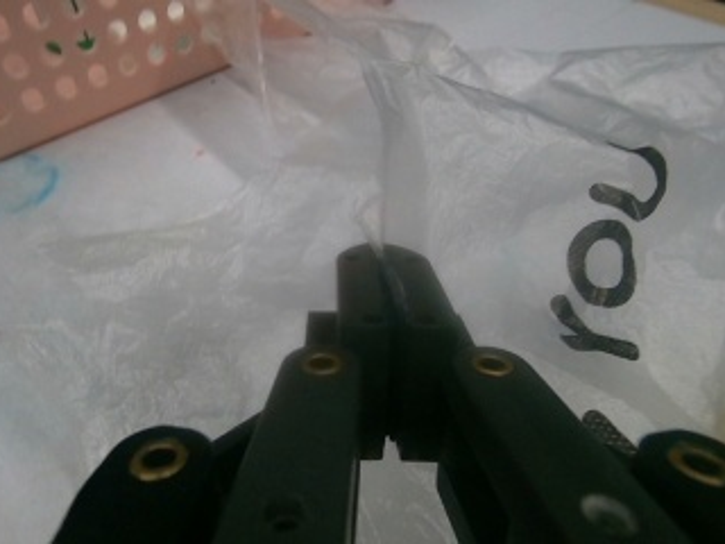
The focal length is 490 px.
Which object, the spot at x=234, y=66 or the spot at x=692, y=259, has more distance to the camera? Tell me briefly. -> Probably the spot at x=234, y=66.
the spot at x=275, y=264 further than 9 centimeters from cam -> yes
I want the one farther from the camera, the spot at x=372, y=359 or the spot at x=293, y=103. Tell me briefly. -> Farther: the spot at x=293, y=103
